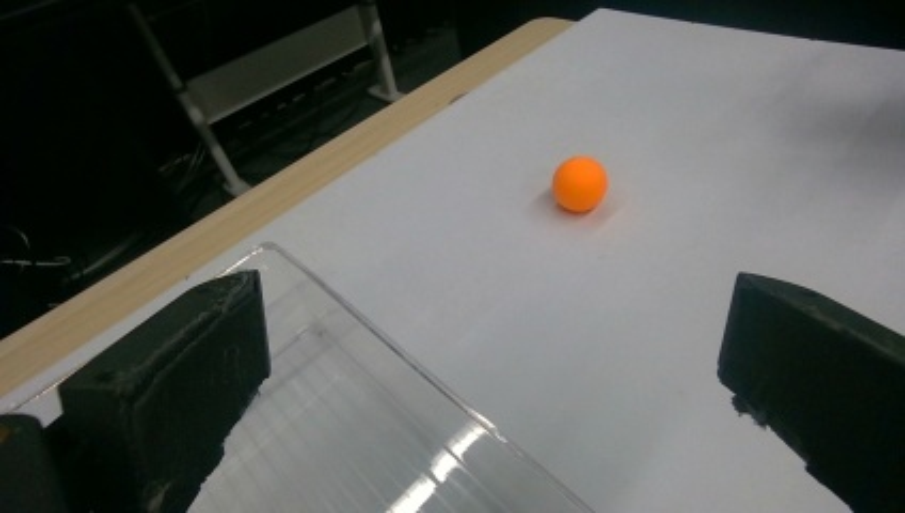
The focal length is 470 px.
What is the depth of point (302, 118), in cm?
200.1
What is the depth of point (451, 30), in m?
2.42
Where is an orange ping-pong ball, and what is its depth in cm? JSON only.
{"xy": [579, 176], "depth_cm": 33.3}
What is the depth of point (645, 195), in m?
0.36
